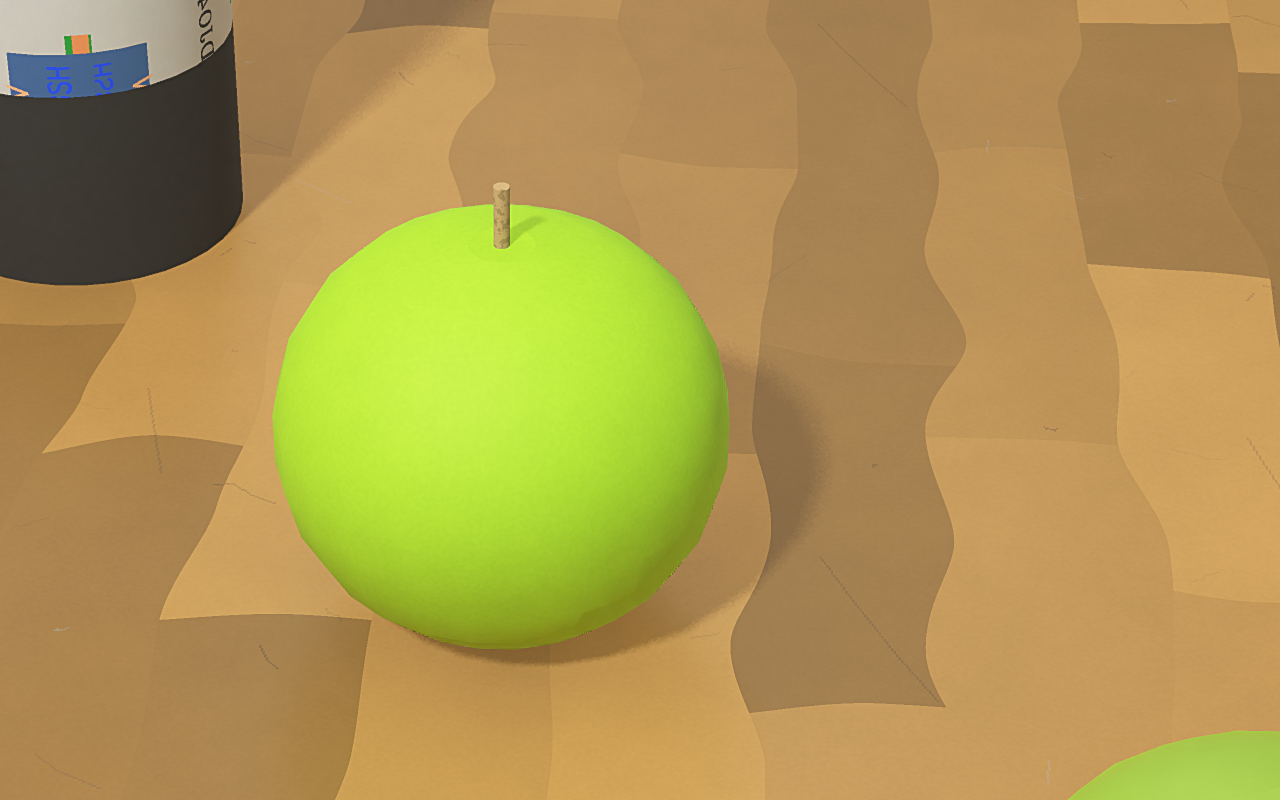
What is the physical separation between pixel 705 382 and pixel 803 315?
4.28 inches

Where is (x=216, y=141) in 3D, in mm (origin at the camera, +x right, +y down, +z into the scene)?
(-80, -49, 576)

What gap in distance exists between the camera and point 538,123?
630mm

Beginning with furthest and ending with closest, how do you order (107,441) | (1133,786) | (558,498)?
1. (107,441)
2. (558,498)
3. (1133,786)

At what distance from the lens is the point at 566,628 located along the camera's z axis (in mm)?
465

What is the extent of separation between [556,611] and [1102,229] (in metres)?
0.186

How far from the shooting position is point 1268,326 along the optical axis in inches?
22.47

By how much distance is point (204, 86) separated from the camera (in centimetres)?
56.7

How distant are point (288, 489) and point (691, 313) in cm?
6.8

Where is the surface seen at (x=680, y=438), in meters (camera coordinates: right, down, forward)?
(0.006, 0.006, 0.457)

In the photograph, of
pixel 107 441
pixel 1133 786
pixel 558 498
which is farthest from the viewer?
pixel 107 441

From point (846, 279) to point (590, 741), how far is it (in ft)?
0.475

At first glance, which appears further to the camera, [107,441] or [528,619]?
[107,441]

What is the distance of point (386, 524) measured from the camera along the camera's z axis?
0.451 m

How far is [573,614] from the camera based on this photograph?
0.461 m

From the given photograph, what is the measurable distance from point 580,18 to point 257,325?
0.140 m

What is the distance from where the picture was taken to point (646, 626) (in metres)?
0.491

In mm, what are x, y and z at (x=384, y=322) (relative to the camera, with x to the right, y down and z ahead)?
(-38, -12, 452)

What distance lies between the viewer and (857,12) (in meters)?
0.676

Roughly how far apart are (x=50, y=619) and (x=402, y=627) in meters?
0.057

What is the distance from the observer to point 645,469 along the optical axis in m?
0.452

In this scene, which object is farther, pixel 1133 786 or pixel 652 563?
pixel 652 563
